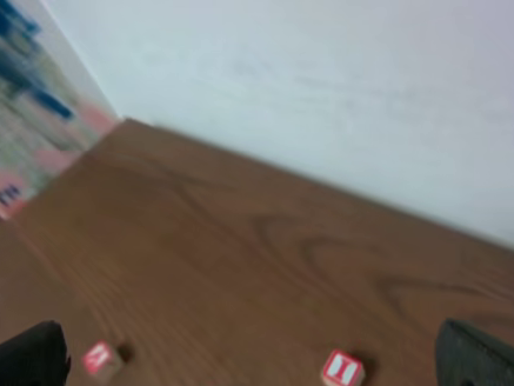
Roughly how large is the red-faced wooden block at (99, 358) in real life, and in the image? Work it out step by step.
True size: about 4.2 cm
Edges: (90, 349), (114, 373)
Size in the image = sqrt((114 - 90)^2 + (373 - 349)^2) = 34 px
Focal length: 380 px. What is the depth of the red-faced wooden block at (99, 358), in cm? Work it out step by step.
Distance from the camera = focal length * true size / size in the image = 380 * 4.2 / 34 = 46.9 cm
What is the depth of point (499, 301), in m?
0.38
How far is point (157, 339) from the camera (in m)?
0.49
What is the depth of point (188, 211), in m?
0.62
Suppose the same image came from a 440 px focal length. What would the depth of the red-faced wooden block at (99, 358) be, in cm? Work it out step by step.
Distance from the camera = focal length * true size / size in the image = 440 * 4.2 / 34 = 54.4 cm
